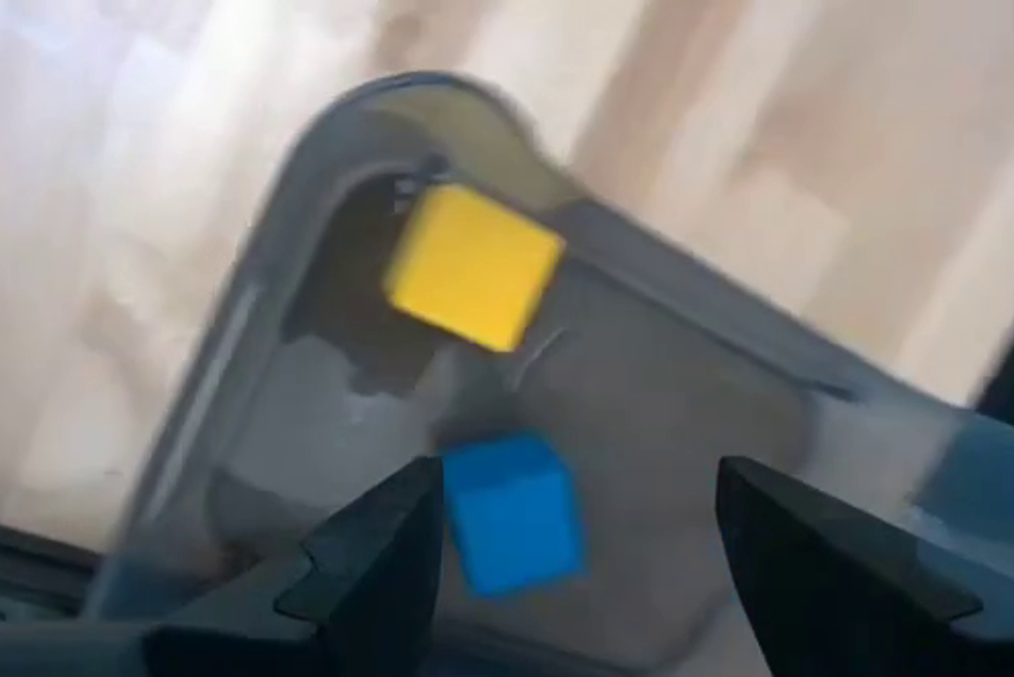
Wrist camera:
<question>How wide do my fingers need to spread to hold the yellow cube located at (475, 262)?</question>
<answer>Approximately 0.034m</answer>
